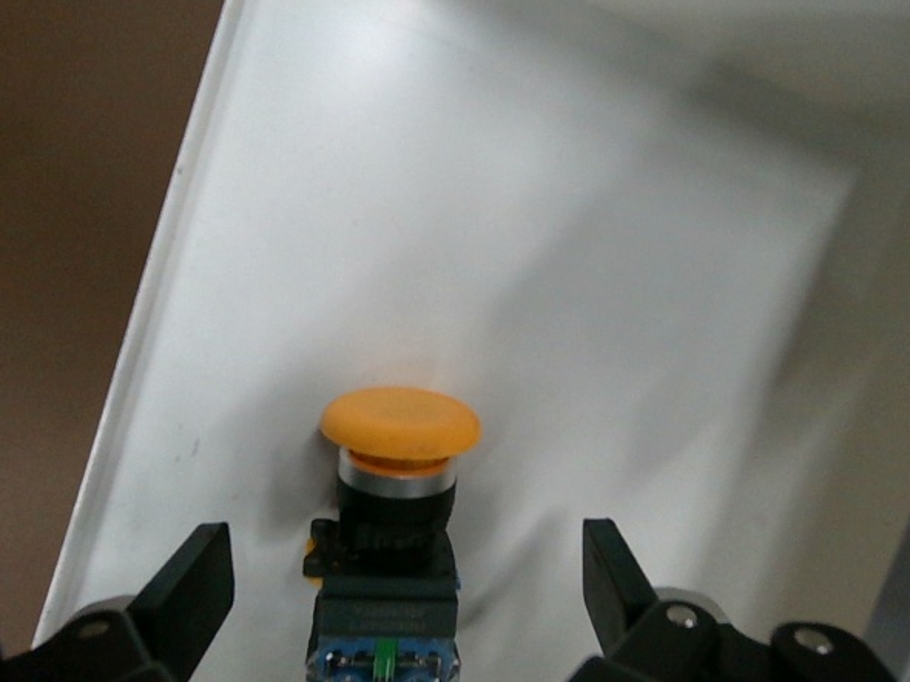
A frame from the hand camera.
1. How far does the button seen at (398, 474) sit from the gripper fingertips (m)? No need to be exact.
0.04 meters
